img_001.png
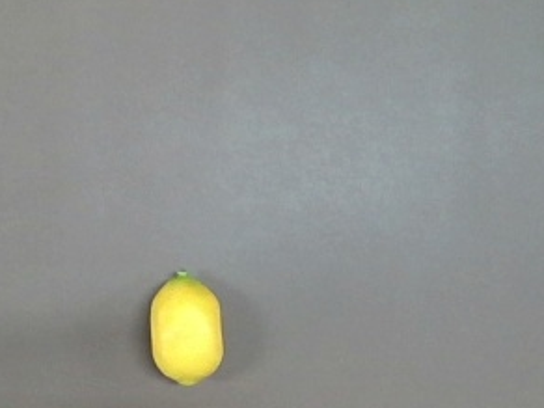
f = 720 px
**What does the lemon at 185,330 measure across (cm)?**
5.9cm

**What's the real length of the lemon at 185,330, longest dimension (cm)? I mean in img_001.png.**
9.1cm

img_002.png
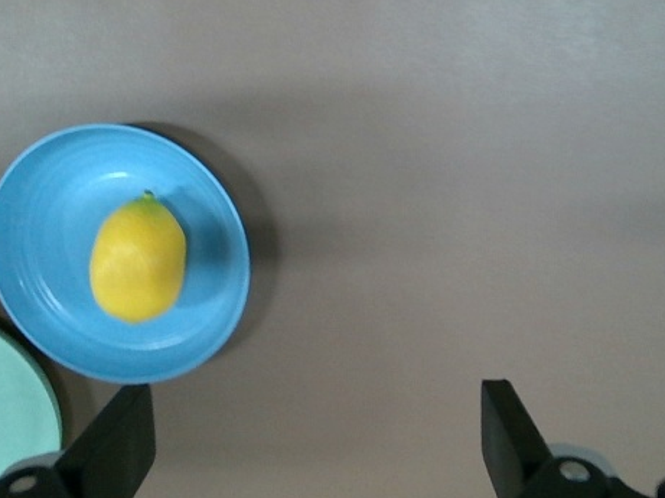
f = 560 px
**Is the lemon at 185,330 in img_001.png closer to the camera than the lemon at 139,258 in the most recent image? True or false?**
false

